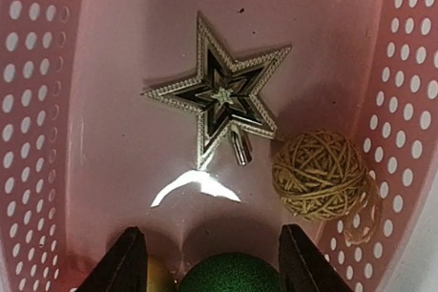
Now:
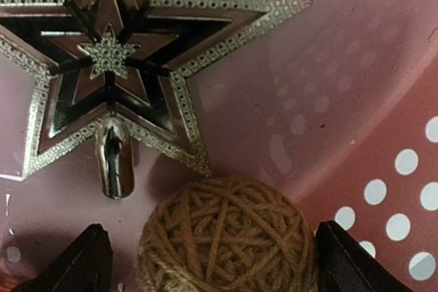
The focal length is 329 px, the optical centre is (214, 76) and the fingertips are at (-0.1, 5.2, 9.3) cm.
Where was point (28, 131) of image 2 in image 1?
[197, 141]
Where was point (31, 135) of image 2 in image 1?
[199, 143]
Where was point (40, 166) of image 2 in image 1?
[205, 159]
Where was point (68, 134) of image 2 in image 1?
[215, 137]
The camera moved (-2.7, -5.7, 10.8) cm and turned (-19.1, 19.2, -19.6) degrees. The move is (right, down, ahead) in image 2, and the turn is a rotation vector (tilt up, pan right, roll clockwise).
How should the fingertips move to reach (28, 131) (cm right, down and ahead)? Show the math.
In image 1: (197, 141)
Lens distortion: significant, but it mostly cancels in the depth
With the camera's turn undone = (197, 141) rotated by (19.1, -19.2, 19.6) degrees = (78, 2)
Parallax in y = 2 - 131 = -129 px
Pixels from centre = 2 - 76 = -74 px
Depth = (focal length × move down - pixels from centre × move ahead) / parallax = (329 × (-5.7) - (-74) × 10.8) / (-129) = (-1875.3 - (-799.2)) / (-129) = -1076.1 / (-129) = 8.3 cm
Right of the camera ≈ -5.4 cm
Down from the camera ≈ 1.6 cm
From the fingertips = (right, down, depth) - fingertips = (-5.4, 1.6, 8.3) - (-0.1, 5.2, 9.3) = (-5.3, -3.6, -1.0) cm
Between the fingers? no
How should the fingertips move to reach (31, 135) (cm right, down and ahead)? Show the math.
In image 1: (199, 143)
Lens distortion: significant, but it mostly cancels in the depth
With the camera's turn undone = (199, 143) rotated by (19.1, -19.2, 19.6) degrees = (80, 4)
Parallax in y = 4 - 135 = -131 px
Pixels from centre = 4 - 76 = -72 px
Depth = (focal length × move down - pixels from centre × move ahead) / parallax = (329 × (-5.7) - (-72) × 10.8) / (-131) = (-1875.3 - (-777.6)) / (-131) = -1097.7 / (-131) = 8.4 cm
Right of the camera ≈ -5.3 cm
Down from the camera ≈ 1.7 cm
From the fingertips = (right, down, depth) - fingertips = (-5.3, 1.7, 8.4) - (-0.1, 5.2, 9.3) = (-5.2, -3.5, -0.9) cm
Between the fingers? no
